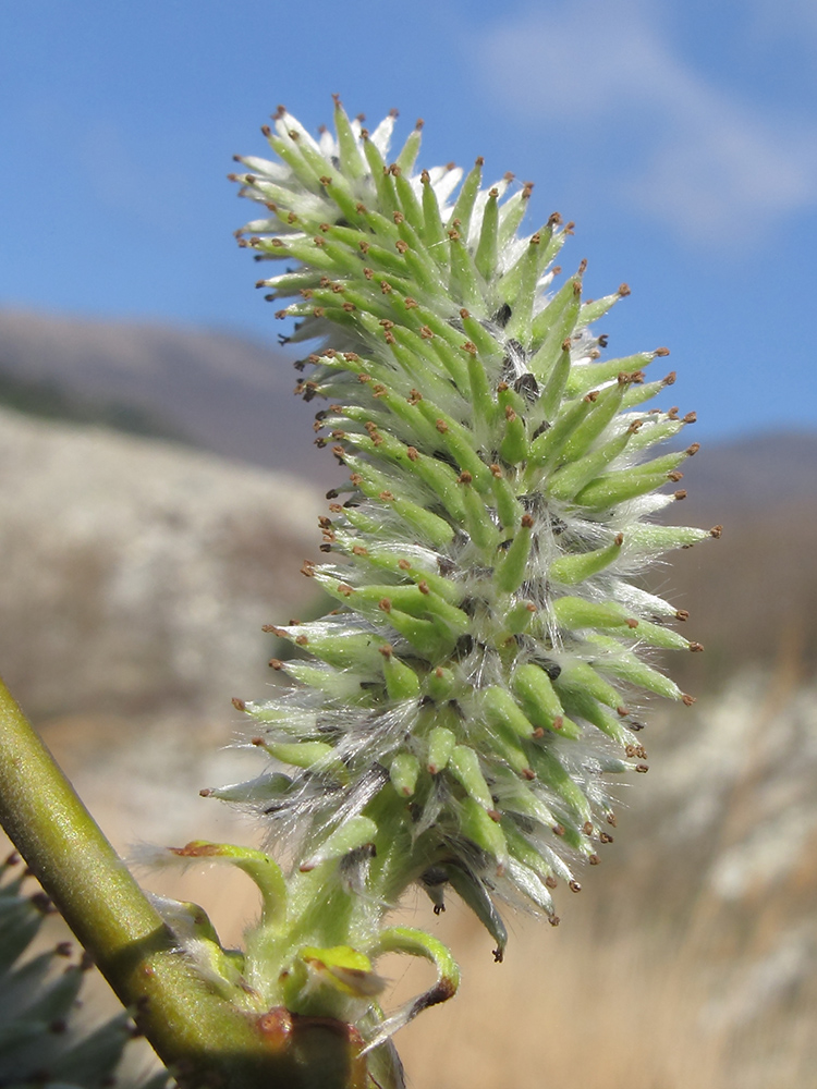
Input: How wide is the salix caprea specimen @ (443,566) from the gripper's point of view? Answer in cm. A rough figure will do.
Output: 2
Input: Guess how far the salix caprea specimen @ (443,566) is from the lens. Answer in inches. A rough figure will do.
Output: 3
